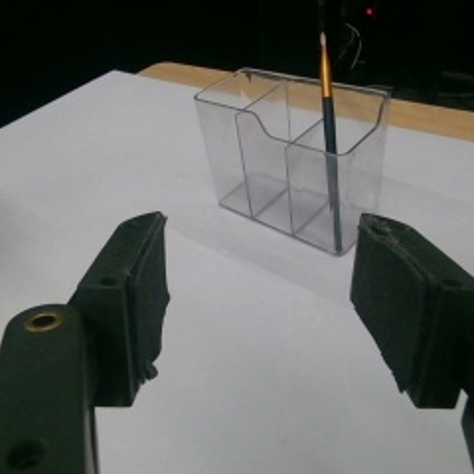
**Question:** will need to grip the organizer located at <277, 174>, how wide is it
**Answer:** 5.3 inches

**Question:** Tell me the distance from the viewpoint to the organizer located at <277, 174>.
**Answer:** 11.9 inches

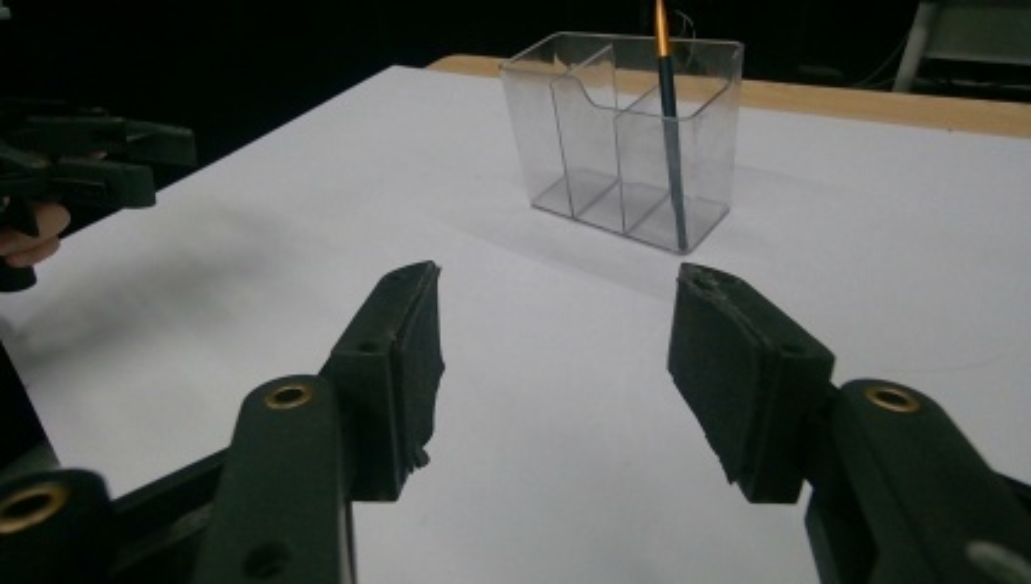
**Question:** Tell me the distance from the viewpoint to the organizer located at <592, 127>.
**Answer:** 11.6 inches

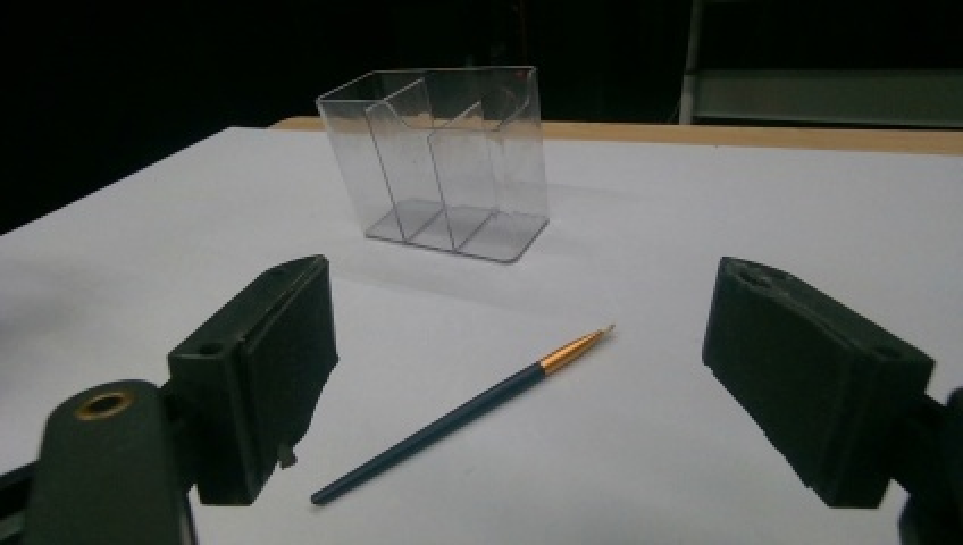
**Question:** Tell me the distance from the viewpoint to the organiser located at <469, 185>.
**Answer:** 11.0 inches

